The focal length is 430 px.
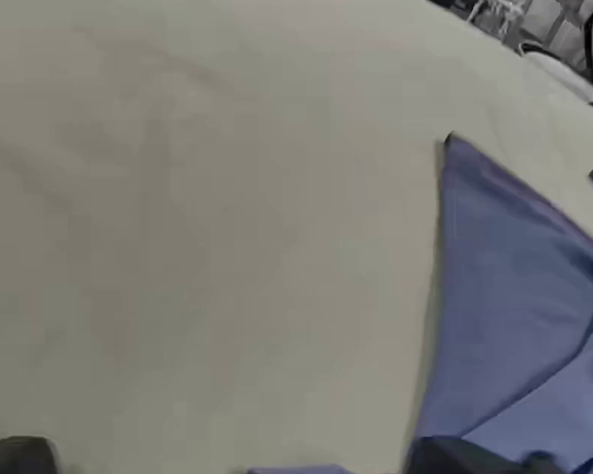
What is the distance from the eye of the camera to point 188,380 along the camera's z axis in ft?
0.403

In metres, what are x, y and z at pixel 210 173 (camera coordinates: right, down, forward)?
(-0.037, -0.028, 0.180)

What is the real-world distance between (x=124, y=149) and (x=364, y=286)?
117 millimetres

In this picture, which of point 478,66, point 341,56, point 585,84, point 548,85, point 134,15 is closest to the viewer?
point 134,15

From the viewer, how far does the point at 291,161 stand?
0.675 ft

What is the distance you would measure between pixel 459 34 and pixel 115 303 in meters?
0.727

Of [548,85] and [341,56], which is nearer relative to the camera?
[341,56]

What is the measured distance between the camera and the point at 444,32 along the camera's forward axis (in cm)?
59.5

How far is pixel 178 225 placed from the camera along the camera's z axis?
155 mm

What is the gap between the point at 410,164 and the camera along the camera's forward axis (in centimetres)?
24.8

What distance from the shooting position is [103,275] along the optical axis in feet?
0.432

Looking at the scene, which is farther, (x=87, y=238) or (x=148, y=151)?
(x=148, y=151)

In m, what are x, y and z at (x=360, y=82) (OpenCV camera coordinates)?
(0.051, -0.116, 0.308)

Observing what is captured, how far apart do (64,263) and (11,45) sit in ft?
0.568

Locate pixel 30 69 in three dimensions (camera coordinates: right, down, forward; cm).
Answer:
(-14.3, -9.5, 19.1)

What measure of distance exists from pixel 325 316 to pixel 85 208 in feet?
0.324

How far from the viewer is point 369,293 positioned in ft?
0.559

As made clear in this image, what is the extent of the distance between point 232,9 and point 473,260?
0.289 meters

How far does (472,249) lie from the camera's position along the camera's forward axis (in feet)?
0.706

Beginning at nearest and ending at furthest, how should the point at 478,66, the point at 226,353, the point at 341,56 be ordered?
1. the point at 226,353
2. the point at 341,56
3. the point at 478,66

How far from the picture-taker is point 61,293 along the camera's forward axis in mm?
123

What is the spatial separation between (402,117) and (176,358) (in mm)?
234

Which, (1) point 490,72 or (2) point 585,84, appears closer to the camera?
(1) point 490,72
